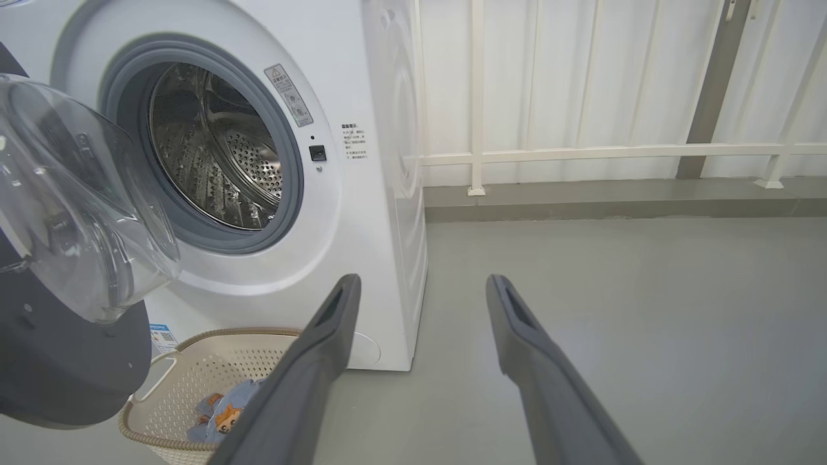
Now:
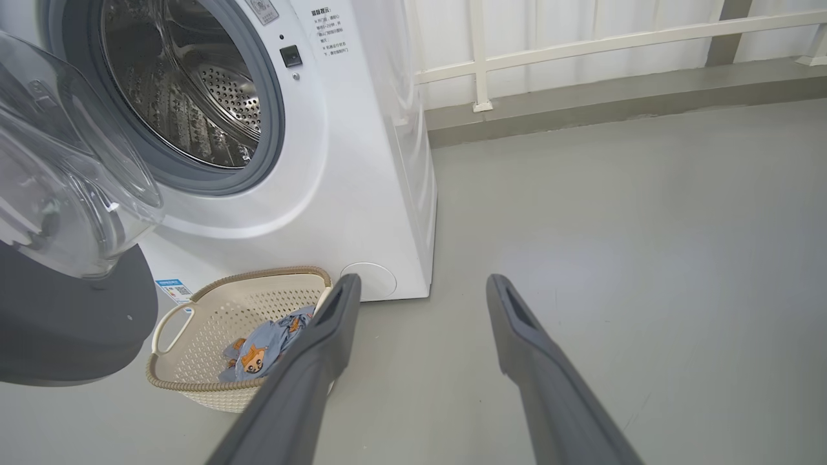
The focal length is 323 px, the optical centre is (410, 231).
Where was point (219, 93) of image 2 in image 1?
[240, 155]
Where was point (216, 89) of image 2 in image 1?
[238, 152]
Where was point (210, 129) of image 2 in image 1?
[226, 186]
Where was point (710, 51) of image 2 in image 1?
[679, 166]
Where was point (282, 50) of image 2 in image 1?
[310, 147]
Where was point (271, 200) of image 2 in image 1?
[274, 264]
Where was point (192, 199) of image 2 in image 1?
[201, 253]
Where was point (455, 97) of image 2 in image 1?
[453, 178]
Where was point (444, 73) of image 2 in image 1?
[444, 159]
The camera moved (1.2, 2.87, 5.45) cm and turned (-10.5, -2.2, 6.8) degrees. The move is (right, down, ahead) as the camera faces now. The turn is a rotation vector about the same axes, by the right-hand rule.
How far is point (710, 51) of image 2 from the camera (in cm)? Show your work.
Same point in image 1: (679, 166)
Lens distortion: too large to triangulate
Depth ≈ 106.4 cm
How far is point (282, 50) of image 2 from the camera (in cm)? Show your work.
Same point in image 1: (310, 147)
Lens distortion: small
With the camera's turn undone = (310, 147) rotated by (10.5, 2.2, -6.8) degrees = (304, 94)
Parallax in y = 94 − 50 = 44 px
Pixels from centre = 94 − 231 = -137 px
Depth = (focal length × move down − pixels from centre × move ahead) / parallax = (323 × 2.87 − (-137) × 5.45) / 44 = (927.01 − (-746.65)) / 44 = 1673.66 / 44 = 38.0 cm
